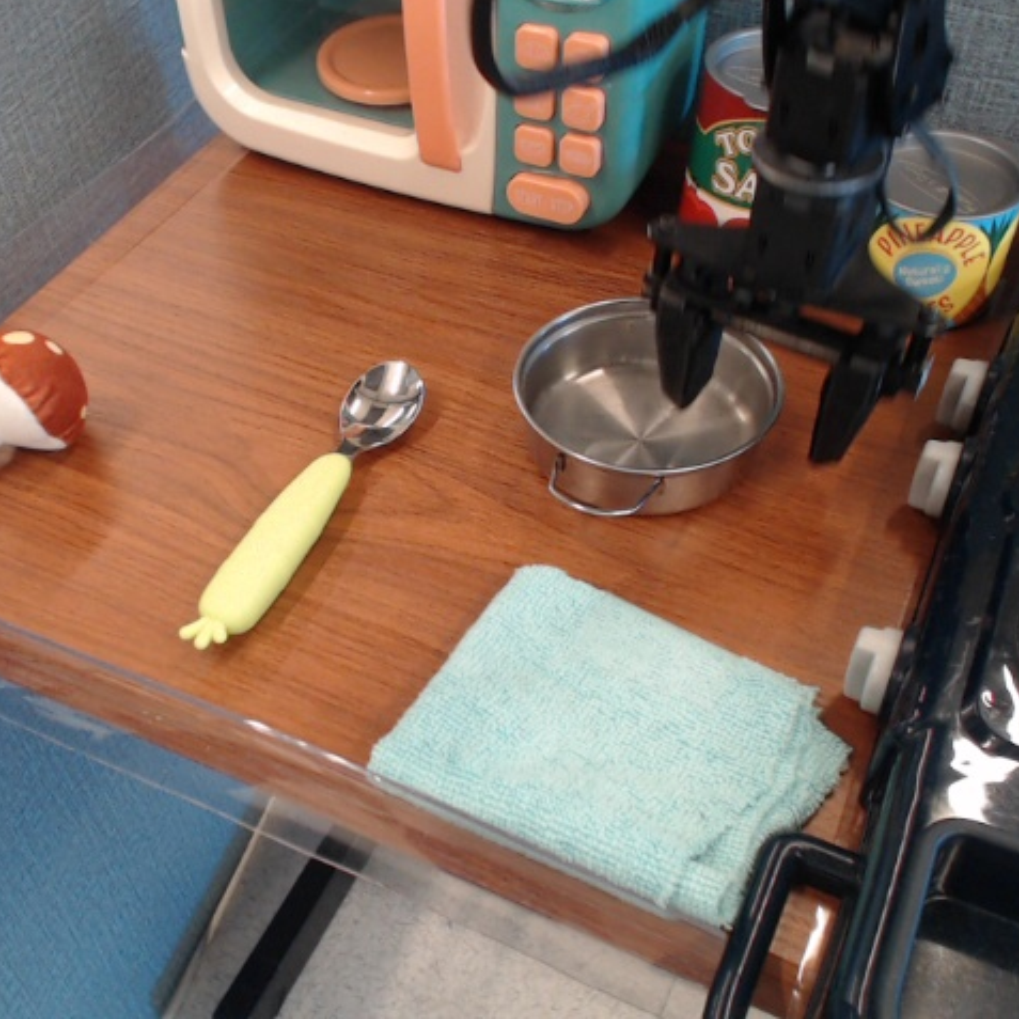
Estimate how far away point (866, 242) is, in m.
0.44
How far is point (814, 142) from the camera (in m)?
0.38
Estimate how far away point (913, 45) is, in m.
0.35
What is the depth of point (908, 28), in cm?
34.5
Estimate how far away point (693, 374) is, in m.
0.47
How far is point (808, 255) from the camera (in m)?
0.41
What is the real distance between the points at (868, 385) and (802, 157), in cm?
7.9
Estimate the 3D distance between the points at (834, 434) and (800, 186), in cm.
9.5
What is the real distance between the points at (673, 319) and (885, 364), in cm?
7.3
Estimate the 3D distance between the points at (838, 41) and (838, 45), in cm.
0.3
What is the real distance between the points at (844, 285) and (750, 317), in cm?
3.4
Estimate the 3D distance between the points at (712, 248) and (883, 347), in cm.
6.5
